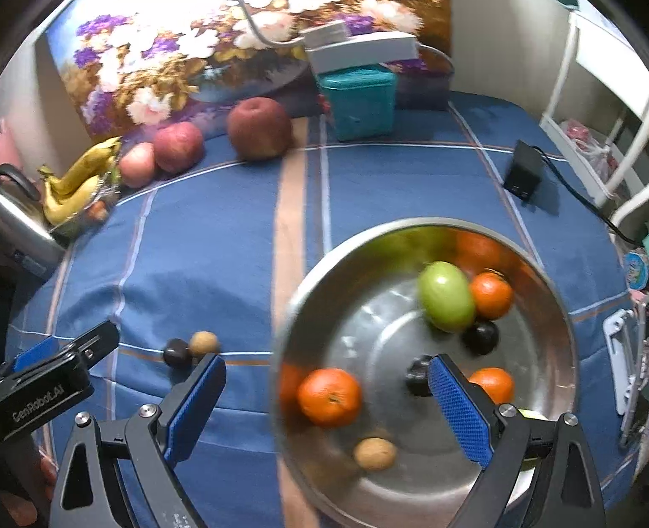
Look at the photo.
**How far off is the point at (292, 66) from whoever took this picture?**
26.9 centimetres.

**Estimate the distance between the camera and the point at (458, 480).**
12.2 centimetres.

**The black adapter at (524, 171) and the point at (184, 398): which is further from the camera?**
The black adapter at (524, 171).

